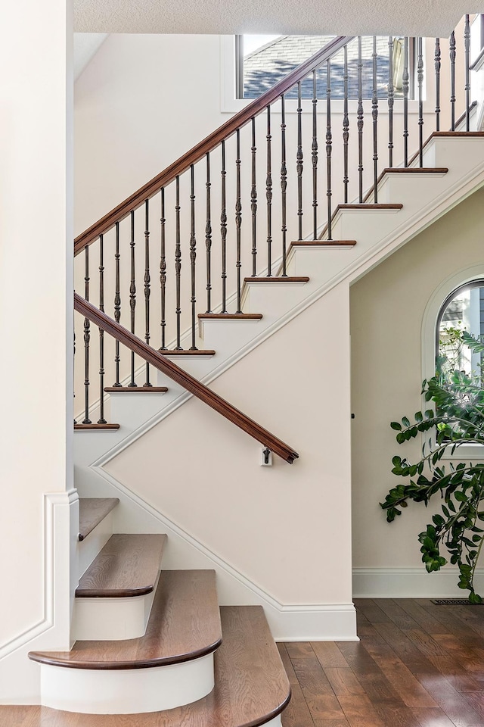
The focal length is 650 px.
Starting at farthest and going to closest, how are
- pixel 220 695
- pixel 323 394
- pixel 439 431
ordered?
pixel 439 431
pixel 323 394
pixel 220 695

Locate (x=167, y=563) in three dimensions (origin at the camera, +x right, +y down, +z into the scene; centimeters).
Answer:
(-39, 105, 342)

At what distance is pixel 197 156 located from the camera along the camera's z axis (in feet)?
11.6

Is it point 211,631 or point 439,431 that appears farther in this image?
point 439,431

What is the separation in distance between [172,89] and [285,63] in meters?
1.05

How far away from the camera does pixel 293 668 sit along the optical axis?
9.79 feet

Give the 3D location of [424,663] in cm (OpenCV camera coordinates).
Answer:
(84, 138, 300)

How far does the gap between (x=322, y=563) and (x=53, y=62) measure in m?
2.64

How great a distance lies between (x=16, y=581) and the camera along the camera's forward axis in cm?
240

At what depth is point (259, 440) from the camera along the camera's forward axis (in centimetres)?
331

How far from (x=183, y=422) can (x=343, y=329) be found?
3.25 feet

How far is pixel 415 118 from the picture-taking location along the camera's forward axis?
16.5 ft

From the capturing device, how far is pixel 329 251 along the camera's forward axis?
3.53 metres

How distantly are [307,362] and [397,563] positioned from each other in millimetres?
1593

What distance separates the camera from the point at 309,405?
11.4ft

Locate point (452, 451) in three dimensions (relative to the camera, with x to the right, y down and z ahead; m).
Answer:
(1.28, 0.54, 3.99)

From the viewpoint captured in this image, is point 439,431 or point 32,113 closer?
point 32,113

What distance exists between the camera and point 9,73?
8.11ft

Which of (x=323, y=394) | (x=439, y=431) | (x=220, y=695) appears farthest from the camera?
(x=439, y=431)

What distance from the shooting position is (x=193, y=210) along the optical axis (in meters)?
3.45

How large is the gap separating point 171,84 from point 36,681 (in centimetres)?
420

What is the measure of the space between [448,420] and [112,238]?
271 centimetres

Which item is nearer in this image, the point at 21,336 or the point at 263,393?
the point at 21,336
